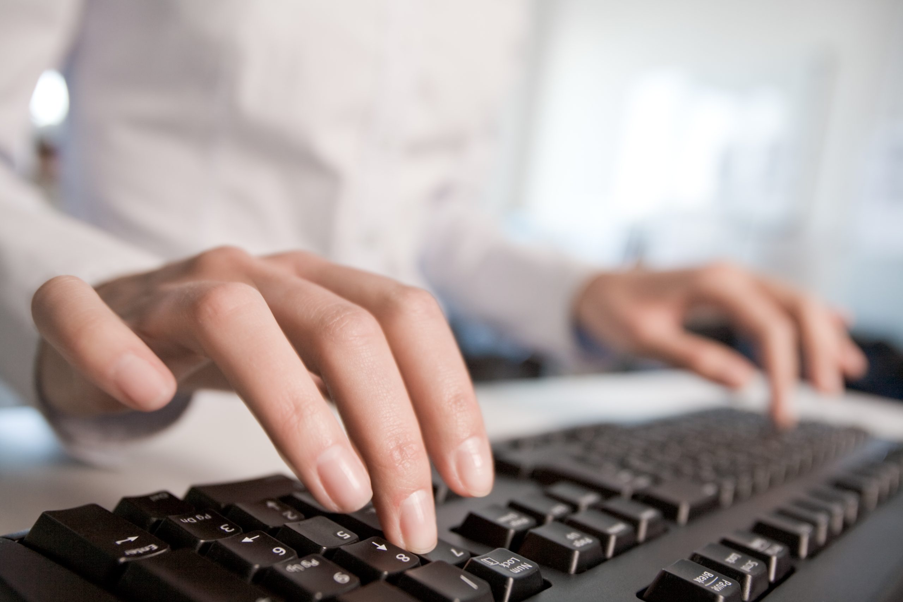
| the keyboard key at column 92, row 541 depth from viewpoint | 6.8 inches |
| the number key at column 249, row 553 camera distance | 6.9 inches |
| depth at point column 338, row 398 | 8.1 inches |
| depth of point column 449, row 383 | 8.6 inches |
